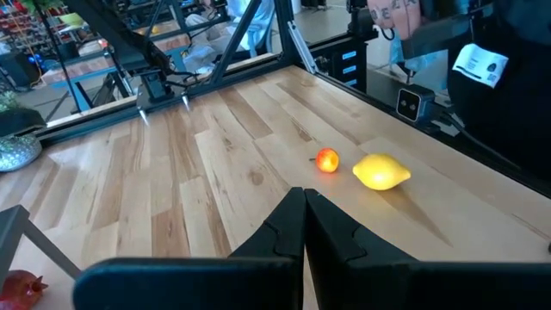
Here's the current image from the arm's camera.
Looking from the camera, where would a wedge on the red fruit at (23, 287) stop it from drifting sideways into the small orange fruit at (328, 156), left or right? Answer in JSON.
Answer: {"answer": "right"}
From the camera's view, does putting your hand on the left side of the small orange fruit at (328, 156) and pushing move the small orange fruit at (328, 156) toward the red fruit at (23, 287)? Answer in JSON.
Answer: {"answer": "no"}
